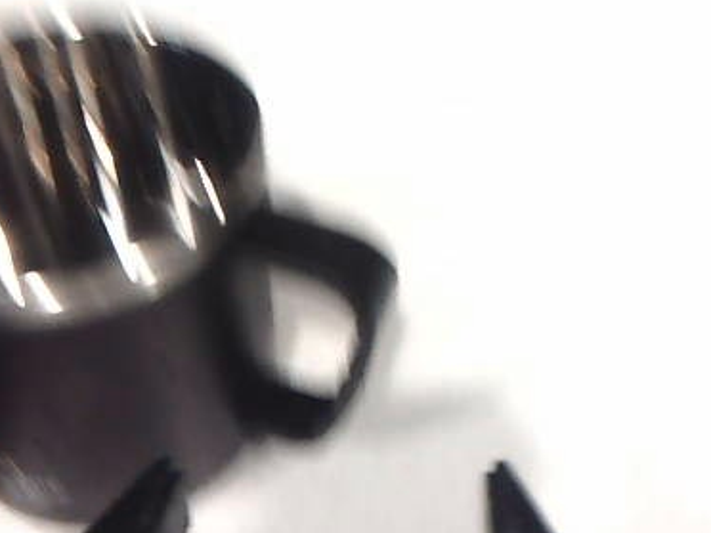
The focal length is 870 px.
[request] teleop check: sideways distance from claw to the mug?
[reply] left by 0.054 meters
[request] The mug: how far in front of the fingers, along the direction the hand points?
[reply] about 0.053 meters
